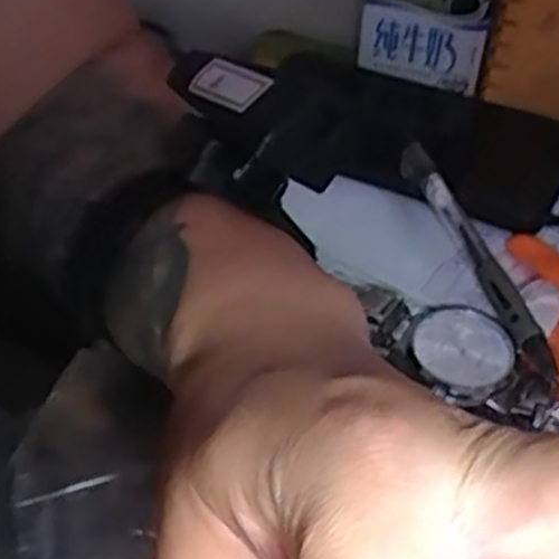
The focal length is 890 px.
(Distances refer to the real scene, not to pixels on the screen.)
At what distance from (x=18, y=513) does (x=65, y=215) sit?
0.345 feet

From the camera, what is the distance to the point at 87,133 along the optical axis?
13.61 inches

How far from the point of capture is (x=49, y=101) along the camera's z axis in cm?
36.2

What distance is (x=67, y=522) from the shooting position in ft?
0.945

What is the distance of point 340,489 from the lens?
0.152 meters

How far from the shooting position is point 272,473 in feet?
0.543

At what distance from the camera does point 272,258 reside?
0.270 meters

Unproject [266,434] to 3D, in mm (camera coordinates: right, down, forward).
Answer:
(-2, 30, 172)

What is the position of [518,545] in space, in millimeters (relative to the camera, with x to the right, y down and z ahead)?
(39, 44, 145)

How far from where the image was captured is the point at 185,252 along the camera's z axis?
26.4cm

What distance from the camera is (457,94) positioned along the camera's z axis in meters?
0.488

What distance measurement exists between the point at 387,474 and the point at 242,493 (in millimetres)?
34

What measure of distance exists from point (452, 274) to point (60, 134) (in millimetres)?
172

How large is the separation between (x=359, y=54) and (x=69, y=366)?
249mm

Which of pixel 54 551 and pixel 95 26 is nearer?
pixel 54 551

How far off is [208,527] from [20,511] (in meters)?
0.131

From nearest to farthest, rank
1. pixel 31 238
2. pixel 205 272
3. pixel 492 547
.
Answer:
1. pixel 492 547
2. pixel 205 272
3. pixel 31 238

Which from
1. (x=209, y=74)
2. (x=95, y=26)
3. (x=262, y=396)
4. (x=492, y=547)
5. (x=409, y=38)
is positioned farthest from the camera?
(x=409, y=38)

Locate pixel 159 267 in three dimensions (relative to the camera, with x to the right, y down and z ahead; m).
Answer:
(-0.036, -0.004, 0.265)

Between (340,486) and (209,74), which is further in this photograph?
(209,74)

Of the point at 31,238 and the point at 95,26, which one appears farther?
the point at 95,26

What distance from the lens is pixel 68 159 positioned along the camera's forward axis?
34.2 cm

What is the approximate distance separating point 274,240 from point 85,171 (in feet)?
0.304
